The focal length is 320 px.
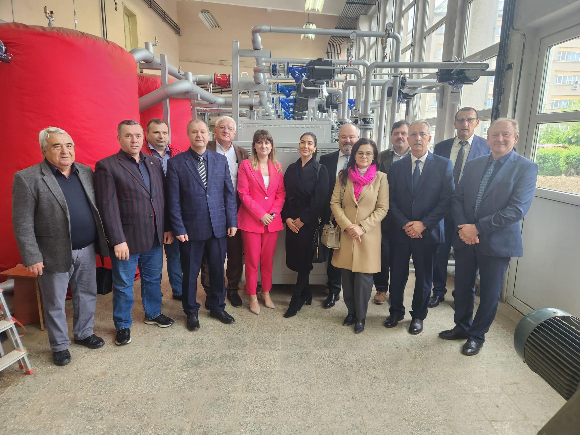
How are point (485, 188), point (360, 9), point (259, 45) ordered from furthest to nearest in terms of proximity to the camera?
point (360, 9), point (259, 45), point (485, 188)

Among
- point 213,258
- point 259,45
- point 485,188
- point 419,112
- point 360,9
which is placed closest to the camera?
point 485,188

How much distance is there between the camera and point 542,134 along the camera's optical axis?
2725mm

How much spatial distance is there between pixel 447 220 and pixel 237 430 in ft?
7.54

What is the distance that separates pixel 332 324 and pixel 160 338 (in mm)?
1338

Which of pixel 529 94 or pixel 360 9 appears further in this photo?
pixel 360 9

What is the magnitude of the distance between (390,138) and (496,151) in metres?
1.20

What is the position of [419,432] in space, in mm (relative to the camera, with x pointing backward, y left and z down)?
(-1609, -645, 1072)

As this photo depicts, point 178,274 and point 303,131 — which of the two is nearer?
point 178,274

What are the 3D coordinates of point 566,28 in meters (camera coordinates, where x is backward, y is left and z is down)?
(-2.45, -2.09, -1.43)

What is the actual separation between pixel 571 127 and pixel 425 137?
1.13 meters

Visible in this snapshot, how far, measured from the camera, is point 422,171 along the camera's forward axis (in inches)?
93.7

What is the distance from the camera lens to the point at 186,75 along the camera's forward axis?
574 cm

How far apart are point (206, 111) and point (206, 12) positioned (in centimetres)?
330

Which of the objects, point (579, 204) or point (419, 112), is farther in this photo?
point (419, 112)

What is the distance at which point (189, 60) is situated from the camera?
12203 millimetres

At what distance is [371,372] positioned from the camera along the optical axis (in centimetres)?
205

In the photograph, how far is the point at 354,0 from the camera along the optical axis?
863cm

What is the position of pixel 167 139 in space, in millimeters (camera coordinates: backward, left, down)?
(-2748, 1037, -665)

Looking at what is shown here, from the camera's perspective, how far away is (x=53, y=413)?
5.61ft

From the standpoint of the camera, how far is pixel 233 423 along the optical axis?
5.45 feet

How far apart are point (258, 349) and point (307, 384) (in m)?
0.49

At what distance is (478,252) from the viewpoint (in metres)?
2.25
